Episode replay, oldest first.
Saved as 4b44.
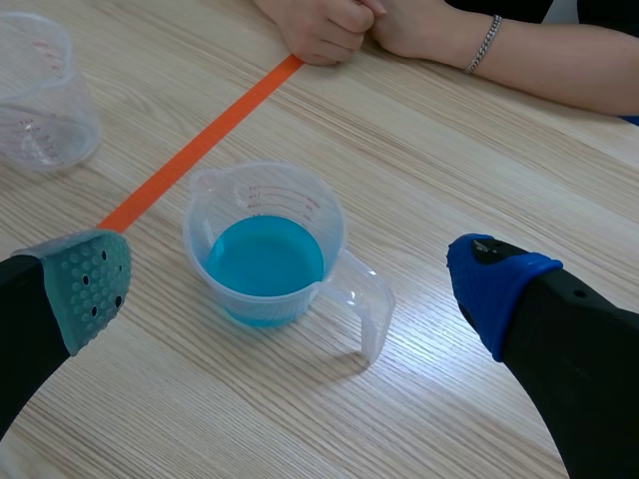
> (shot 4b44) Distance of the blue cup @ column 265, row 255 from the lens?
0.289 metres
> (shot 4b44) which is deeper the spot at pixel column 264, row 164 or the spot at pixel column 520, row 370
The spot at pixel column 264, row 164
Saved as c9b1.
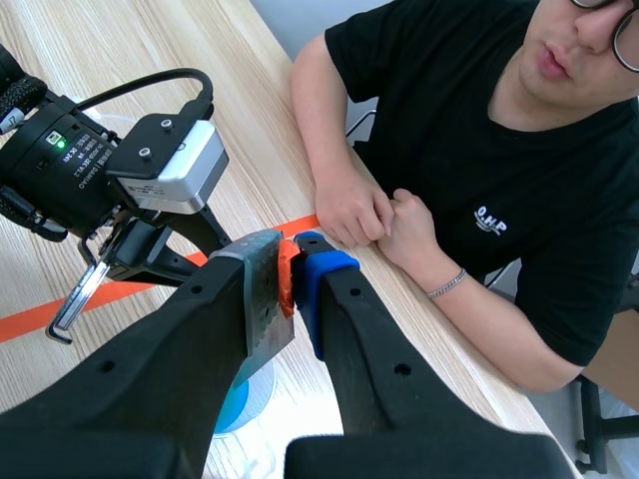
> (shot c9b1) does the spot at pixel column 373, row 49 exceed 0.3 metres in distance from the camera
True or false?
True
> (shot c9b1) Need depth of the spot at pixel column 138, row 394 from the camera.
0.062 metres
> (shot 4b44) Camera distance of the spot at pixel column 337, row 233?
0.242 metres
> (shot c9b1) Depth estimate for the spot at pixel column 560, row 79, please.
0.408 metres
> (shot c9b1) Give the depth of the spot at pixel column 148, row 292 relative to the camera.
0.395 metres
